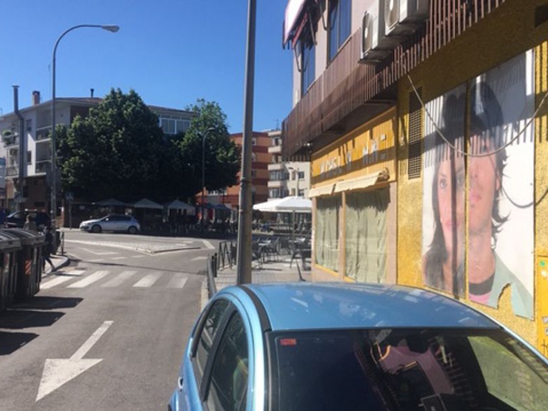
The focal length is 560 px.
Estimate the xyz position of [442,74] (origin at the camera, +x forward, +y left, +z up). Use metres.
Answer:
(7.72, -2.27, 1.76)

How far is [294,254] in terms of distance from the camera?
20591 mm

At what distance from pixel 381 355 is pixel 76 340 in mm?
6638

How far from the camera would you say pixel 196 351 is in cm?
353

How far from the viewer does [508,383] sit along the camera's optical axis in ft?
8.78

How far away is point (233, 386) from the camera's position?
8.11 feet

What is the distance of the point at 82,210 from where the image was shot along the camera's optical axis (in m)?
48.6

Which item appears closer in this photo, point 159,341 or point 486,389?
point 486,389

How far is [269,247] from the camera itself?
21188mm

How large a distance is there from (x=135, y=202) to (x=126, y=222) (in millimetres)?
5453

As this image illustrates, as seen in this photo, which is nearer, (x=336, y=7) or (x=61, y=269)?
(x=336, y=7)

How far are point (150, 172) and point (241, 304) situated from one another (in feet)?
141

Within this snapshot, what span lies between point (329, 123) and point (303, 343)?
954 cm

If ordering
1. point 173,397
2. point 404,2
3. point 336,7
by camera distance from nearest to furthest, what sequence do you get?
point 173,397 < point 404,2 < point 336,7

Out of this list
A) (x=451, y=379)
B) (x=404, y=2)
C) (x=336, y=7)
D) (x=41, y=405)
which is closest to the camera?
(x=451, y=379)

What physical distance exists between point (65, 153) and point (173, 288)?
33.6 metres

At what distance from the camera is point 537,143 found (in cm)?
554

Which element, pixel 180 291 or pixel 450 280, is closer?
pixel 450 280

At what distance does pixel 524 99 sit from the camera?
580 cm

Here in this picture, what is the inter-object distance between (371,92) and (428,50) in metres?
2.23

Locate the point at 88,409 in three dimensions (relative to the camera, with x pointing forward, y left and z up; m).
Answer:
(5.13, 1.72, -1.89)

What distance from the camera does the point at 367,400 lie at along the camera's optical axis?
221cm

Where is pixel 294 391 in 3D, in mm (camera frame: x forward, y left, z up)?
(2162, -76, -710)
